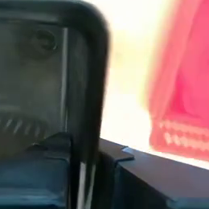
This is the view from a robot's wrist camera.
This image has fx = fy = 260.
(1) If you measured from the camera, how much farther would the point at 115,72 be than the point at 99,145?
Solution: It's 0.187 meters deeper.
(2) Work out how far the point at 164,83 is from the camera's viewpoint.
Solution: The camera is 0.275 meters from the point at 164,83.
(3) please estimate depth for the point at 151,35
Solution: 0.265 meters.
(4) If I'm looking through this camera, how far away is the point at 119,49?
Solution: The point at 119,49 sits about 0.266 meters away.
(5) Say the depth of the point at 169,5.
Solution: About 0.258 meters from the camera.
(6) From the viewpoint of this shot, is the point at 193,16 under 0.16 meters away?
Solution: No
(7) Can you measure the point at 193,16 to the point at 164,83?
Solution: They're about 0.066 meters apart.
